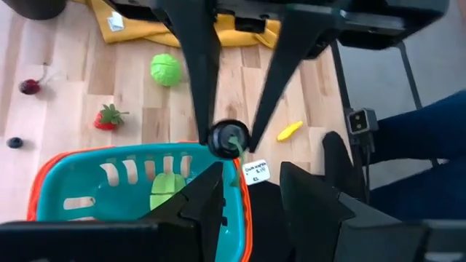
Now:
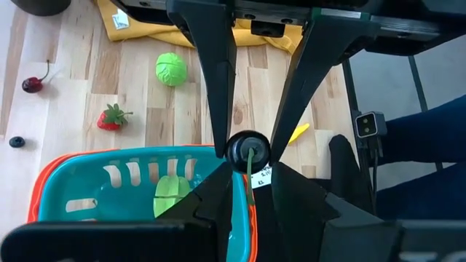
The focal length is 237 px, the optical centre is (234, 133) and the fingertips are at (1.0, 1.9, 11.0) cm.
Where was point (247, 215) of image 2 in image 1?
[242, 210]
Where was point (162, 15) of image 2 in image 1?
[148, 12]
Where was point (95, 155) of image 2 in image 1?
[91, 152]
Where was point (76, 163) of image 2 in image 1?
[73, 161]
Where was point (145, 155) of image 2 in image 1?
[142, 152]
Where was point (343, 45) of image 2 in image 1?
[312, 37]
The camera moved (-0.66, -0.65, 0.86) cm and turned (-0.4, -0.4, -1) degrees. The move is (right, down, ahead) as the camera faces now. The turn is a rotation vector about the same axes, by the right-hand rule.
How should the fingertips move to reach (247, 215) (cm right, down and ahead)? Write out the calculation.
Same point in image 1: (242, 210)
Lens distortion: small
Corrected for the turn = (242, 210) rotated by (0.4, 0.4, 1) degrees = (242, 208)
Shift in y = 208 - 215 = -7 px, too small to triangulate
Depth ≈ 29.6 cm
Right of the camera = (x - centre x) × depth / focal length = (247 - 234) × 29.6 / 237 = 1.6 cm
Down from the camera = (y - centre y) × depth / focal length = (215 - 133) × 29.6 / 237 = 10.2 cm
Offset = (right, down, depth) - fingertips = (1.6, 10.2, 29.6) - (1.0, 1.9, 11.0) = (0.6, 8.3, 18.6) cm
If I closed now, would that point be between the fingertips? no
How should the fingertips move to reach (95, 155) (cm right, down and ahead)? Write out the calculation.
Same point in image 1: (91, 152)
Lens distortion: small
Corrected for the turn = (91, 152) rotated by (0.4, 0.4, 1) degrees = (93, 148)
Shift in y = 148 - 155 = -7 px, too small to triangulate
Depth ≈ 25.5 cm
Right of the camera = (x - centre x) × depth / focal length = (95 - 234) × 25.5 / 237 = -15.0 cm
Down from the camera = (y - centre y) × depth / focal length = (155 - 133) × 25.5 / 237 = 2.4 cm
Offset = (right, down, depth) - fingertips = (-15.0, 2.4, 25.5) - (1.0, 1.9, 11.0) = (-16.0, 0.5, 14.5) cm
If I closed now, would that point be between the fingertips? no
